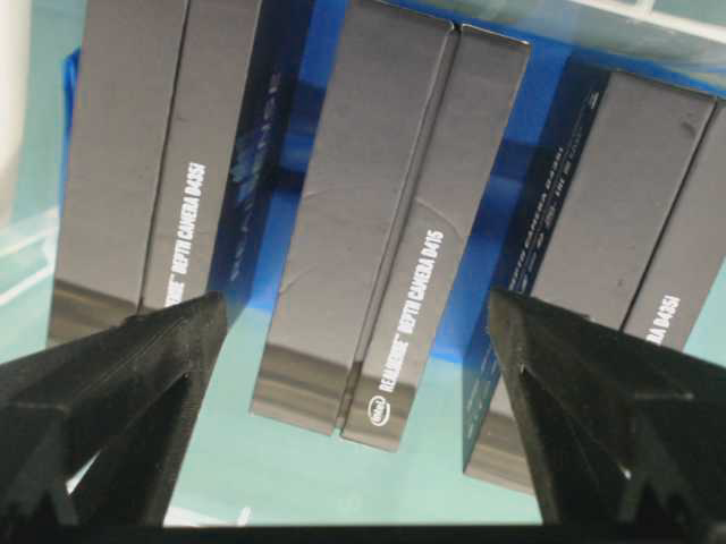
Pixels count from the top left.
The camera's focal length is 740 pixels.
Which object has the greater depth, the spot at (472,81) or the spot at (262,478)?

the spot at (262,478)

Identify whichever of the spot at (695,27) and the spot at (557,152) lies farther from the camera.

the spot at (557,152)

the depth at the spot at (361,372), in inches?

9.8 inches

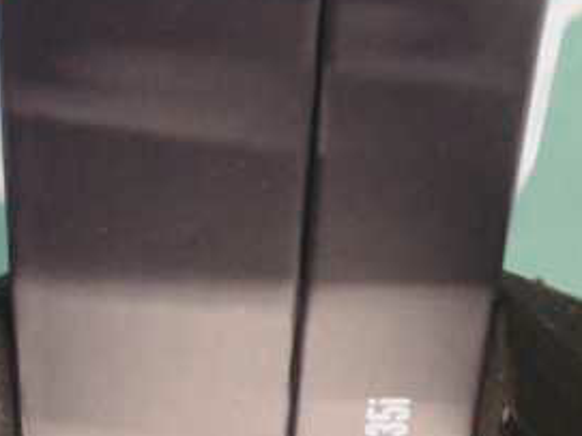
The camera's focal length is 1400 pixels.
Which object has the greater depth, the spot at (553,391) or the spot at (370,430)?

the spot at (370,430)

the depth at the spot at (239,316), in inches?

5.2 inches

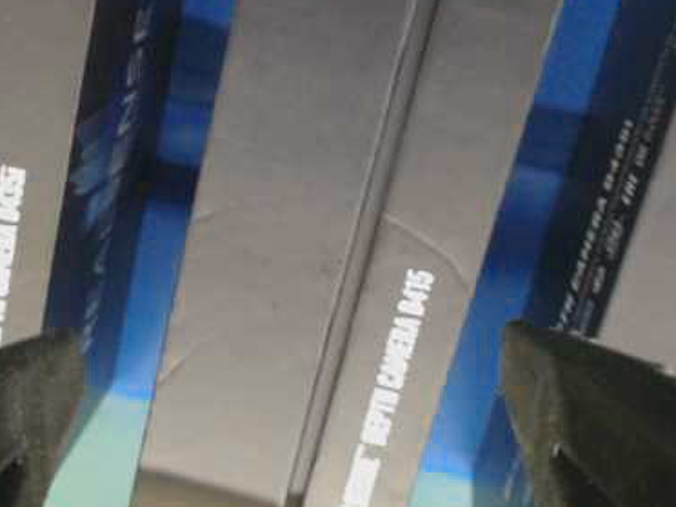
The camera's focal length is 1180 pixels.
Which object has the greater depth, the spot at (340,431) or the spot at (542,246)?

the spot at (542,246)

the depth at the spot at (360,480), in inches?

9.1 inches

